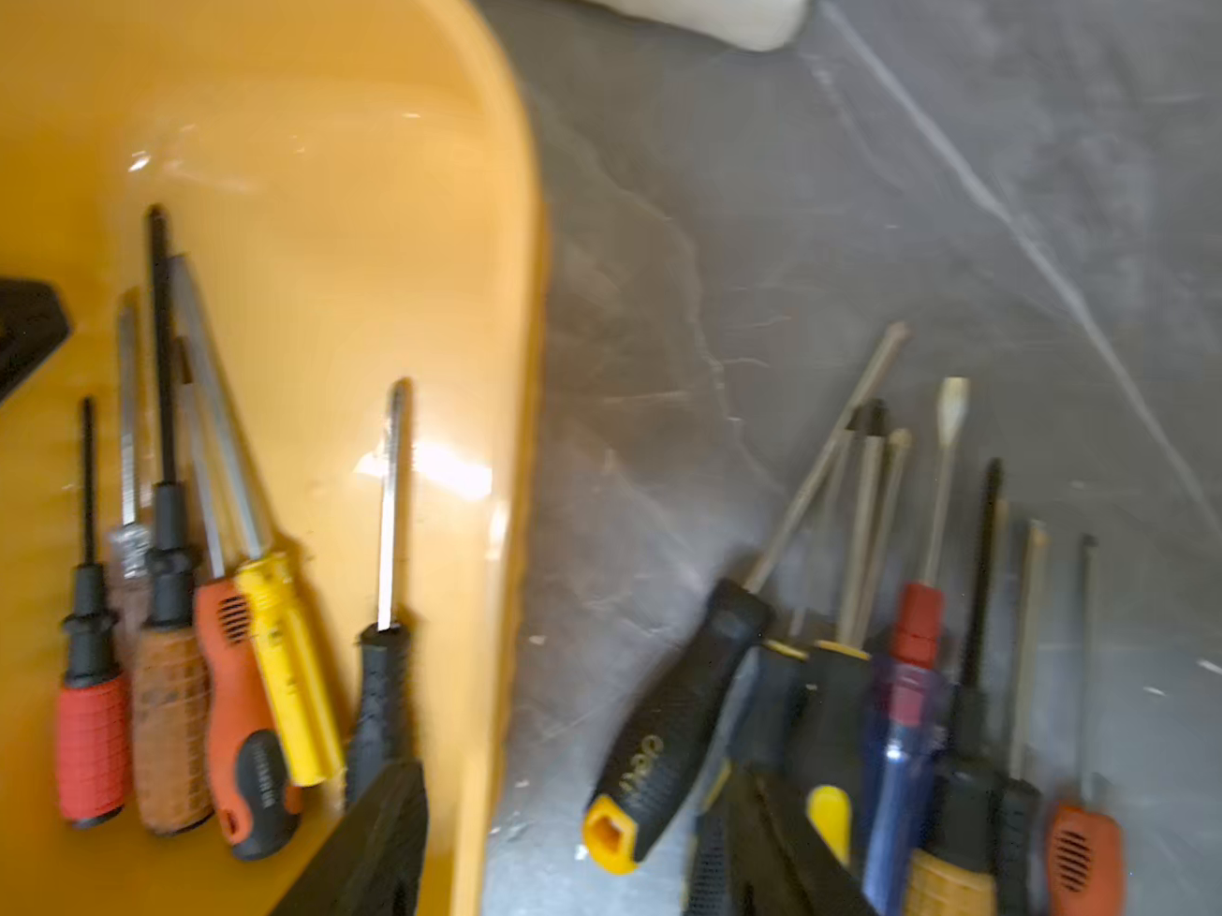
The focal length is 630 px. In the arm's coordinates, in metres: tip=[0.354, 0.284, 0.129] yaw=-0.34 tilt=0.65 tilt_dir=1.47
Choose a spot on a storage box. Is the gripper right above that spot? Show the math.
Storage box: at (36, 68)
Where the gripper would land: (620, 663)
Offset right in the image ~ -0.143 m
Offset up in the image ~ 0.149 m
Image right, in the arm's axes = (cos(yaw), sin(yaw)) = (cos(-0.34), sin(-0.34)) = (0.943, -0.333)
Image up, in the arm's axes = (-sin(yaw), cos(yaw)) = (0.333, 0.943)
Move = offset right * image right + offset up * image up = -0.143 * (0.943, -0.333) + 0.149 * (0.333, 0.943) = (-0.085, 0.188) m
New position = tip + move = (0.354, 0.284) + (-0.085, 0.188) = (0.269, 0.472) m
Length of the move = sqrt((-0.085)**2 + 0.188**2) = 0.206 m
Lined up (within 0.02 m)? 0.206 >= 0.02, so no
